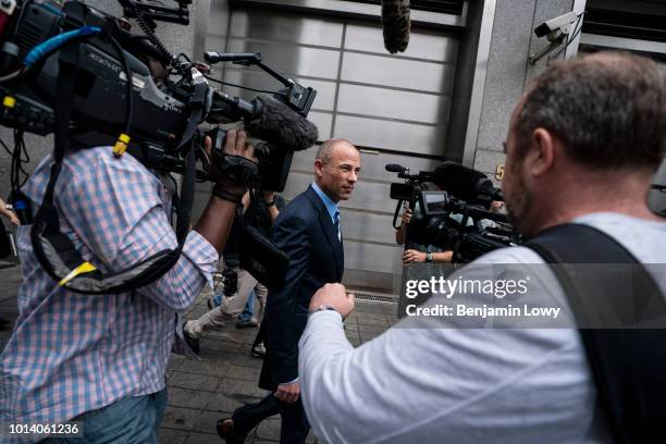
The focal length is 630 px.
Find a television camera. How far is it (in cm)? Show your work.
Location: (454, 210)
Opposite edges: (386, 170), (516, 244)
Size in the image = sqrt((516 - 386)^2 + (244 - 170)^2) = 150 px
Real size: about 45.1 cm
Depth = focal length * real size / size in the image = 630 * 45.1 / 150 = 189.4 cm
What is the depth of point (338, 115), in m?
4.838
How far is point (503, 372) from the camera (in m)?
0.811
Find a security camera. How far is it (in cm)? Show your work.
Location: (554, 34)
Opposite edges: (530, 63), (574, 11)
Size in the image = sqrt((574 - 530)^2 + (63 - 11)^2) = 68 px
Real size: about 41.5 cm
Depth = focal length * real size / size in the image = 630 * 41.5 / 68 = 384.5 cm
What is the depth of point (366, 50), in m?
4.792
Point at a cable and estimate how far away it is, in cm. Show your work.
Location: (127, 84)
Opposite edges: (114, 38), (128, 134)
Size in the image = sqrt((128 - 114)^2 + (134 - 38)^2) = 97 px
Real size: about 16.2 cm
Depth = focal length * real size / size in the image = 630 * 16.2 / 97 = 105.2 cm
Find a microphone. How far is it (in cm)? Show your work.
Location: (281, 125)
Opposite edges: (253, 102), (313, 143)
Size in the image = sqrt((313 - 253)^2 + (143 - 102)^2) = 73 px
Real size: about 14.4 cm
Depth = focal length * real size / size in the image = 630 * 14.4 / 73 = 124.3 cm
